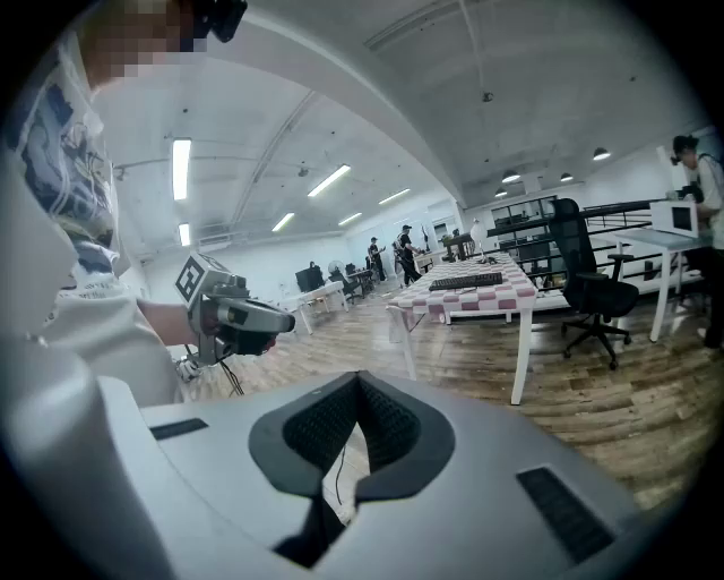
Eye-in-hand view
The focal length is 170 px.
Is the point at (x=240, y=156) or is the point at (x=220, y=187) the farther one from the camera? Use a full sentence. Out of the point at (x=240, y=156) and the point at (x=220, y=187), the one further from the camera is the point at (x=220, y=187).
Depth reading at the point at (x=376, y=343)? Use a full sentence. The distance from the camera to the point at (x=376, y=343) is 2.24 metres.
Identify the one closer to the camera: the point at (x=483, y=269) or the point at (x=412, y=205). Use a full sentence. Between the point at (x=483, y=269) and the point at (x=412, y=205), the one closer to the camera is the point at (x=483, y=269).
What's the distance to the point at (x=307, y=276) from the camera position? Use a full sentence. From where the picture was taken, the point at (x=307, y=276) is about 3.61 metres away.
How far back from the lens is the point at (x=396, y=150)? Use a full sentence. From where the picture was taken, the point at (x=396, y=150) is about 3.74 metres away.
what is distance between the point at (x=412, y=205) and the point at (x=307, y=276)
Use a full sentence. The segment joining the point at (x=412, y=205) and the point at (x=307, y=276) has a length of 4.84 metres.
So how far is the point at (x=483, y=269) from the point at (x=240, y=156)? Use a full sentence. Between the point at (x=483, y=269) and the point at (x=240, y=156), the distance is 3.82 metres.
